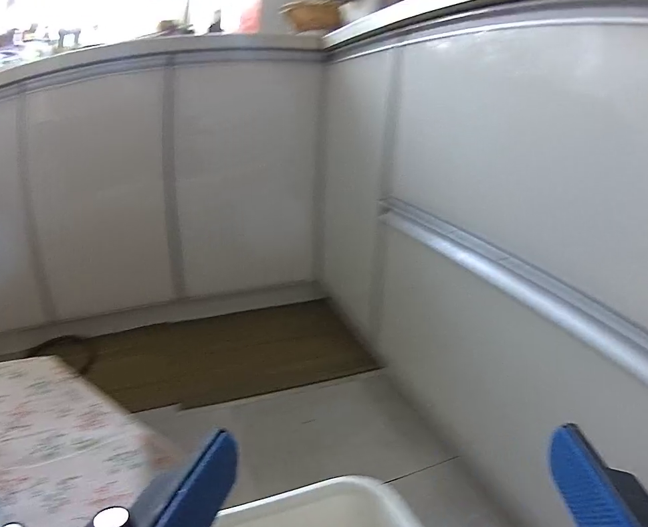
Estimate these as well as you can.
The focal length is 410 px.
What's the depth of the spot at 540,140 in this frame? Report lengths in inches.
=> Looks like 15.8 inches.
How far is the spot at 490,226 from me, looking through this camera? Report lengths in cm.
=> About 50.0 centimeters from the camera.
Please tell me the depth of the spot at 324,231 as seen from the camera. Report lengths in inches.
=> It's roughly 44.5 inches from the lens.
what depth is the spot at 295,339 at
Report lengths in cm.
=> 106.3 centimeters, roughly.
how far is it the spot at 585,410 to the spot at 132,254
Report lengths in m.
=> Roughly 1.040 meters.
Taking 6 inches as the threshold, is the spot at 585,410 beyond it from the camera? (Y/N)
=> Y
